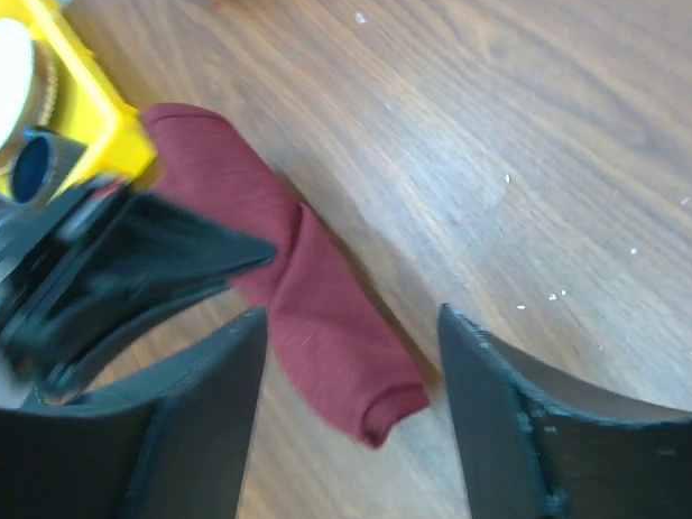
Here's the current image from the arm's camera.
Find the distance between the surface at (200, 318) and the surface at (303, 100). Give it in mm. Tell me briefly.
About 210 millimeters apart.
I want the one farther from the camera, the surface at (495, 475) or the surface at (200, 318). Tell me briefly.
the surface at (200, 318)
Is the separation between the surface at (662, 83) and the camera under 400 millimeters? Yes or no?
Yes
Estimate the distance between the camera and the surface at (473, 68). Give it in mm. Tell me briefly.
I'd estimate 314 millimeters.
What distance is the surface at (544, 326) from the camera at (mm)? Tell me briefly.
267 millimeters, roughly.
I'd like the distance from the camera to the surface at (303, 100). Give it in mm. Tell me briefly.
The depth is 378 millimeters.
